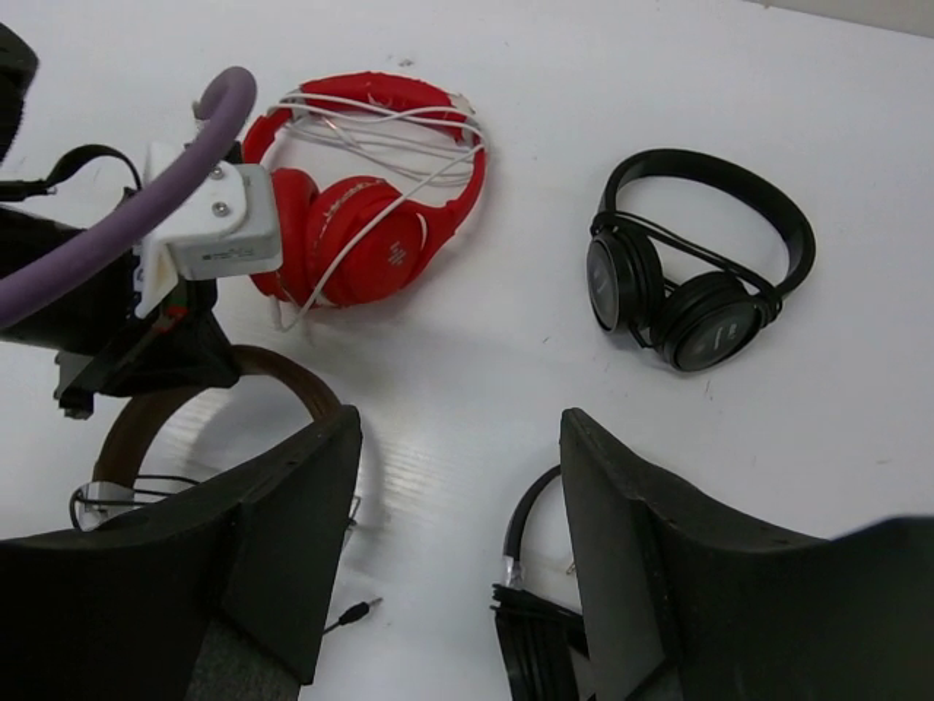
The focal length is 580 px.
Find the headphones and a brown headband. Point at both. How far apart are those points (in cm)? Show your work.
Headphones: pixel (698, 324), depth: about 34.9 cm
Brown headband: pixel (148, 412), depth: about 34.1 cm
Gap across the image: about 33.7 cm
Depth gap = 34.9 - 34.1 = 0.8 cm
Total distance = sqrt(gap across the image^2 + depth gap^2) = sqrt(33.7^2 + 0.8^2) = 33.7 cm
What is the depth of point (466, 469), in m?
0.378
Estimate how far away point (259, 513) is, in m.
0.083
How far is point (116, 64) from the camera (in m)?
0.482
